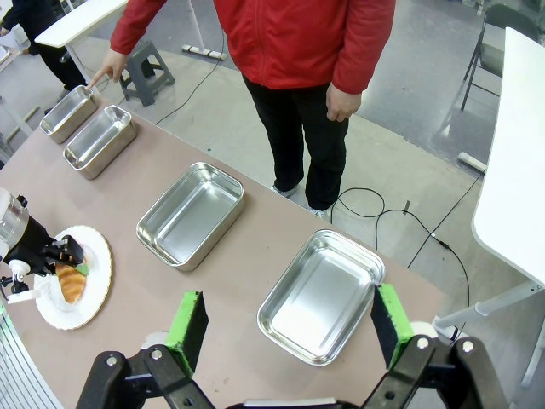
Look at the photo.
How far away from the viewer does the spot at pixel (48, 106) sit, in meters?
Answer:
Close to 2.495 m.
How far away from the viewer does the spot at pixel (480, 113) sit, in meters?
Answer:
Close to 1.778 m.
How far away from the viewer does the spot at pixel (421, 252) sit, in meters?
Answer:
Close to 1.385 m.
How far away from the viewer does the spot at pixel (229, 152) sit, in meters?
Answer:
Close to 1.808 m.
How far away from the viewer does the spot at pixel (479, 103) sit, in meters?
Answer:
Close to 1.826 m.
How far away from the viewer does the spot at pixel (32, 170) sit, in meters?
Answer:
Close to 0.699 m.
